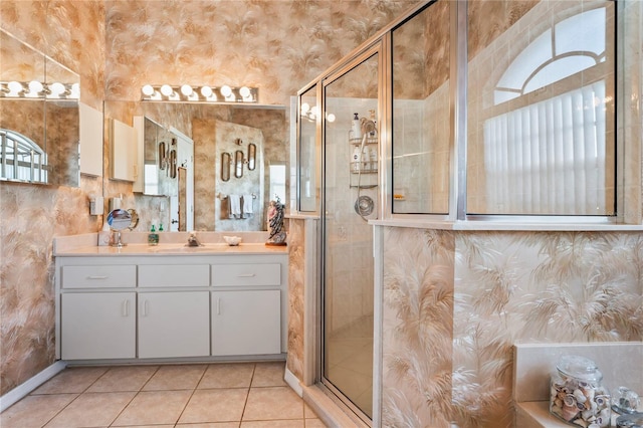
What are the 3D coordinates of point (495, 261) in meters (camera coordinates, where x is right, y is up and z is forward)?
(0.57, -0.16, 1.12)

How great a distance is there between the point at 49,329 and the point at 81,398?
1.83 ft

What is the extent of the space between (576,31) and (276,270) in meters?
2.06

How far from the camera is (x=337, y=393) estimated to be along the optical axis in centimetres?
187

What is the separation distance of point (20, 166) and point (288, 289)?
171 cm

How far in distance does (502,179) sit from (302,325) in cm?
135

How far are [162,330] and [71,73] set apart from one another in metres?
1.85

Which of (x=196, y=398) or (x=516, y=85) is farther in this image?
(x=196, y=398)

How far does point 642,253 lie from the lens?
1217 mm

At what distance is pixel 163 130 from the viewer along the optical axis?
2836 millimetres

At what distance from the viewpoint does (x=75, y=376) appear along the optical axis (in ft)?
7.45

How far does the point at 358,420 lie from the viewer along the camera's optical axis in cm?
167

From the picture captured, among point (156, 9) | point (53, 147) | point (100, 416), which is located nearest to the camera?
point (100, 416)

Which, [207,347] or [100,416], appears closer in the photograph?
[100,416]

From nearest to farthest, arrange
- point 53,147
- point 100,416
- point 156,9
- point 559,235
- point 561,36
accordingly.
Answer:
point 559,235 → point 561,36 → point 100,416 → point 53,147 → point 156,9

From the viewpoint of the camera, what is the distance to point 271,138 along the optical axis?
2893 mm

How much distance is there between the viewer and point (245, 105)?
9.44 ft

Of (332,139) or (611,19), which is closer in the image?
(611,19)

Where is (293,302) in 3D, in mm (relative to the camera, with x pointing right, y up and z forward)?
(-176, -565, 2170)

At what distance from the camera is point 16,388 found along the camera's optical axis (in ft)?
6.51

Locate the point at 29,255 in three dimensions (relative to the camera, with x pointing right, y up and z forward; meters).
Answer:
(-1.79, -0.26, 2.09)

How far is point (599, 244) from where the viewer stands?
1193mm

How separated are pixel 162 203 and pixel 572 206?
9.06ft
